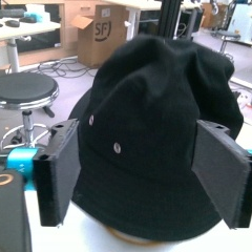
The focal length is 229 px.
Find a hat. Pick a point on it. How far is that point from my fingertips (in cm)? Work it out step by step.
Where the fingertips would meet: pixel (134, 140), depth: about 11.4 cm
Hat: pixel (154, 130), depth: about 21.6 cm
Ahead = object depth - fingertip depth = 21.6 - 11.4 = 10.2 cm
Right of the fingertips: about 2.8 cm
Down from the fingertips: about -0.3 cm
Distance = sqrt(ahead^2 + right^2 + down^2) = sqrt(10.2^2 + 2.8^2 + (-0.3)^2) = 10.6 cm
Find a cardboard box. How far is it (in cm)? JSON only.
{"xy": [102, 32], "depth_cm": 240.8}
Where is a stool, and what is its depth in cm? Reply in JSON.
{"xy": [22, 90], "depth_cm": 100.0}
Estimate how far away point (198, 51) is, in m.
0.222
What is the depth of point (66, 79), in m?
2.276
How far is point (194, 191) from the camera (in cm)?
24.5
